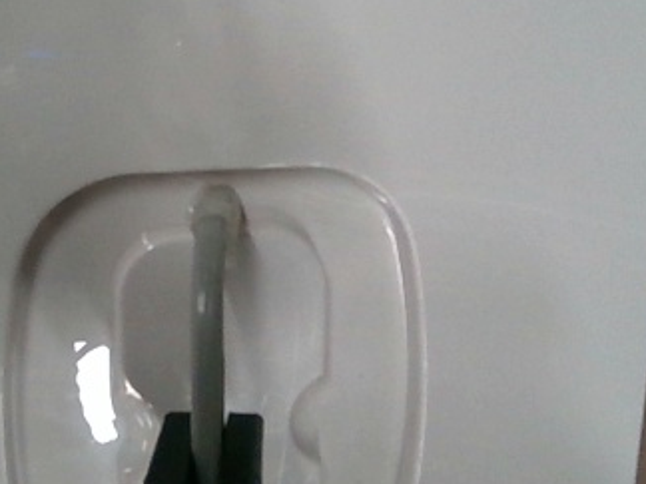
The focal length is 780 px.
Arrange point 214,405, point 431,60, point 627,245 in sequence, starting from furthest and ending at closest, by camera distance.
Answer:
1. point 627,245
2. point 431,60
3. point 214,405

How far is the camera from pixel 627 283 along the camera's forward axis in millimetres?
194

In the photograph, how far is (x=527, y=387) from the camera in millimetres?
196

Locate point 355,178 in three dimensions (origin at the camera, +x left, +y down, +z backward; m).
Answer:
(-0.007, -0.015, -0.176)

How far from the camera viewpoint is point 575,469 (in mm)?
205

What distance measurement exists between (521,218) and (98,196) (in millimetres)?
97

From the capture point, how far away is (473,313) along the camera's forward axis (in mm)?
189

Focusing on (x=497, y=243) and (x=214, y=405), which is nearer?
(x=214, y=405)

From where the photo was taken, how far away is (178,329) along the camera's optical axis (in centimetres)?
17.3

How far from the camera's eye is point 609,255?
19.1cm

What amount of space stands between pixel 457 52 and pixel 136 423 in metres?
0.110

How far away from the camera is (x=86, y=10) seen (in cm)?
15.0

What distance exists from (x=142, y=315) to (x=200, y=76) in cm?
5.4

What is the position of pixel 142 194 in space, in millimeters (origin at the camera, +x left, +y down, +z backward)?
(39, -10, -166)

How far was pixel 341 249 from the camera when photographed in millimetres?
181

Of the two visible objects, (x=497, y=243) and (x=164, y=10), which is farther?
(x=497, y=243)

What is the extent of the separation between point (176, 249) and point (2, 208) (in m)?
0.038

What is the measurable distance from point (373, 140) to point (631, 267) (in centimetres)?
7.2

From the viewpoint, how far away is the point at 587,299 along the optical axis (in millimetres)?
193

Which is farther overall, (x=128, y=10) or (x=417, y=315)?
(x=417, y=315)

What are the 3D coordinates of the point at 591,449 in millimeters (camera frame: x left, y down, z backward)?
(-67, 52, -204)

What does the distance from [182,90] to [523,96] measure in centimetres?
7.6

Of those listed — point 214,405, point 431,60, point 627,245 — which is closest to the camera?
point 214,405
